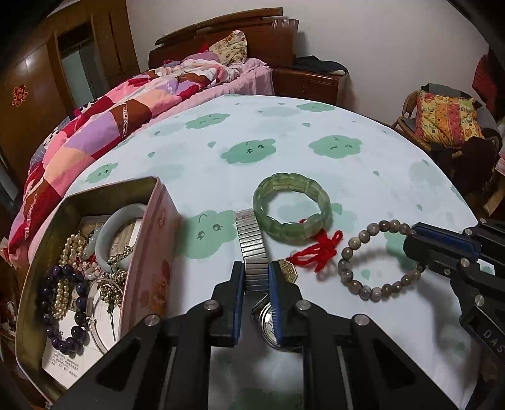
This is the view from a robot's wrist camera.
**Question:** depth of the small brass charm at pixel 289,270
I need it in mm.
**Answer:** 130 millimetres

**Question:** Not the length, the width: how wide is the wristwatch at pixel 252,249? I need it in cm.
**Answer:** 1.5 centimetres

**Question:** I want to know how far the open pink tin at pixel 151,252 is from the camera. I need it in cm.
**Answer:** 11.3 centimetres

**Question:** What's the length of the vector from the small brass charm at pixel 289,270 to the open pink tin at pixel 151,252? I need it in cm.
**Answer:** 9.4 centimetres

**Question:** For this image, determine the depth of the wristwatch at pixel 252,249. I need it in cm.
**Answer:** 12.6 centimetres

